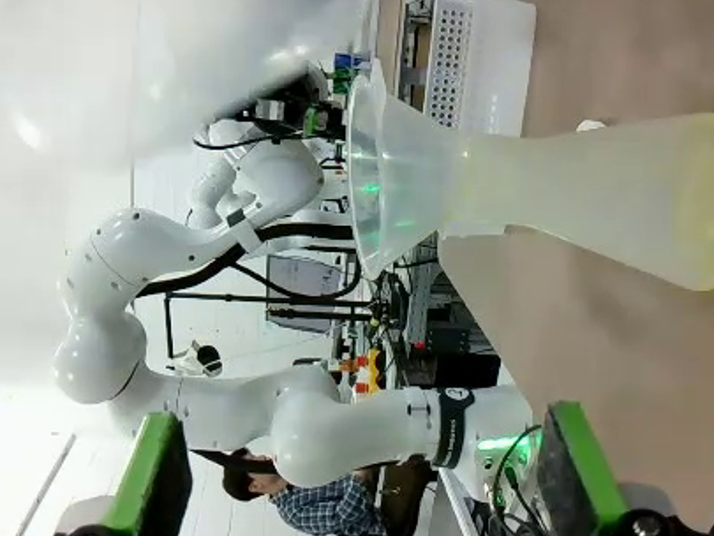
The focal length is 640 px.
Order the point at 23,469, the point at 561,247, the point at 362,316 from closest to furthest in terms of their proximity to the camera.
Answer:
the point at 561,247 < the point at 362,316 < the point at 23,469

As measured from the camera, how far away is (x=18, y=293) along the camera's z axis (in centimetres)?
443.7

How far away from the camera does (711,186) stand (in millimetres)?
296

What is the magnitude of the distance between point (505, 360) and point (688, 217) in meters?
0.427

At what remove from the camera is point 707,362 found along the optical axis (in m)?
0.349

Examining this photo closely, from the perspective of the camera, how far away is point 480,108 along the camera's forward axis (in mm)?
675

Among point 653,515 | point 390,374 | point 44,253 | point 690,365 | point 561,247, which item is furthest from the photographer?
point 44,253

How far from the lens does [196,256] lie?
88.0 cm

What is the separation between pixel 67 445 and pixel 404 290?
2.695m

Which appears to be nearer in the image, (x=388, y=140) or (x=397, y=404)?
(x=388, y=140)

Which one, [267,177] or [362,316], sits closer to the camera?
[267,177]

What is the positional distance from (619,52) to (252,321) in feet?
13.607

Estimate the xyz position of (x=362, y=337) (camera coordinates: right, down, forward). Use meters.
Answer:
(0.023, 0.288, 2.639)

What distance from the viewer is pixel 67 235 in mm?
4394

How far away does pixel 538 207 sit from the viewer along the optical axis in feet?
1.005

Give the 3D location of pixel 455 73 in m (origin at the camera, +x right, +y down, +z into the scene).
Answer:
(0.136, -0.265, 0.838)

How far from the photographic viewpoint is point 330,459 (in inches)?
33.79

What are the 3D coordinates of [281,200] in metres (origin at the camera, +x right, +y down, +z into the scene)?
(-0.101, -0.091, 0.848)

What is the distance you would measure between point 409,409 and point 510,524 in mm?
258

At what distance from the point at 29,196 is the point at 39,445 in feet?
5.907

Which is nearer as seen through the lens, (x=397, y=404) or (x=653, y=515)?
(x=653, y=515)

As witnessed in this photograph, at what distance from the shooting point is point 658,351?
40.4 centimetres

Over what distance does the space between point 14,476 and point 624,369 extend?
378.3cm
